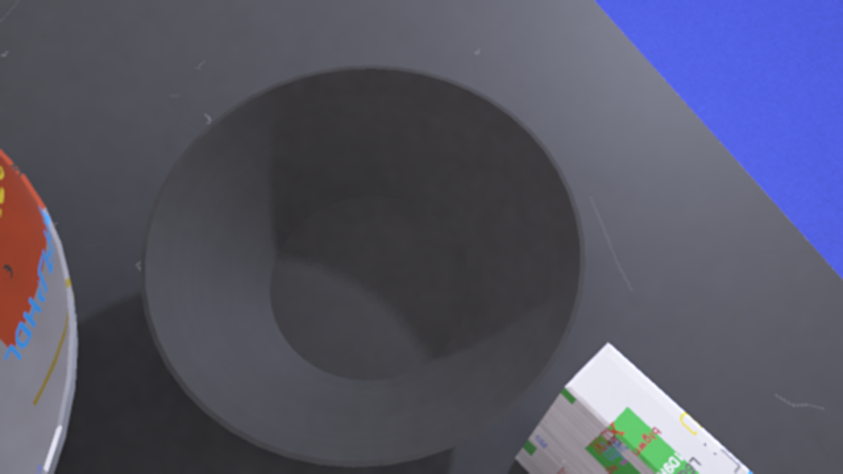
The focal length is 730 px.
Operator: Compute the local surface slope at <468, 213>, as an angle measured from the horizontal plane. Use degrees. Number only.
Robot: 46
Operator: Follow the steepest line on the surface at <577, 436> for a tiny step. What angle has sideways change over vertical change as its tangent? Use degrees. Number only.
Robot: 0
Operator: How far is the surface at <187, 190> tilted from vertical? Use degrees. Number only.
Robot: 40
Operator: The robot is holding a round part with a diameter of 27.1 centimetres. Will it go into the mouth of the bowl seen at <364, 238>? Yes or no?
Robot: no
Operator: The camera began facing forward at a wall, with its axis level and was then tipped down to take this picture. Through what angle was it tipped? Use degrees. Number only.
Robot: 63
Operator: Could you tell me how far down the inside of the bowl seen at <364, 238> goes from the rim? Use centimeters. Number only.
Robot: 3.5
